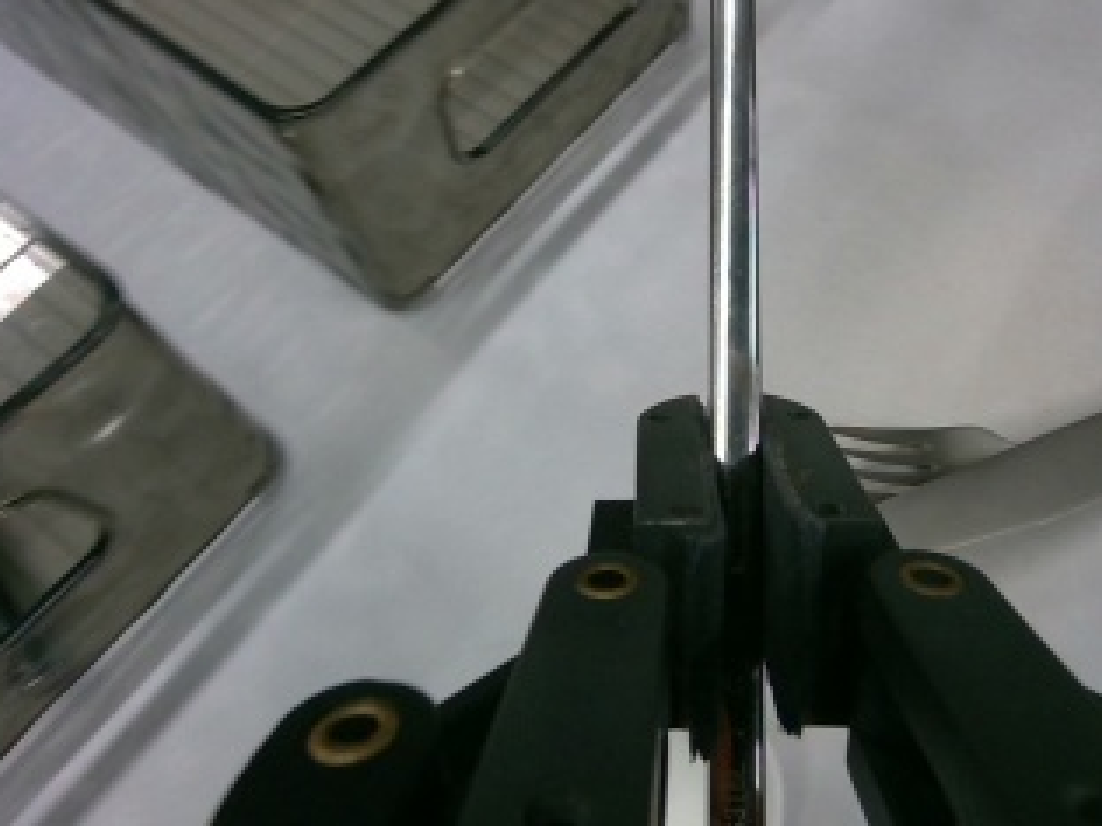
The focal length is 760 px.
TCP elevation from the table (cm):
8.5
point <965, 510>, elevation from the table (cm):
1.9
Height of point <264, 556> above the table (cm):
0.0
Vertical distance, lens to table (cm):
19.2
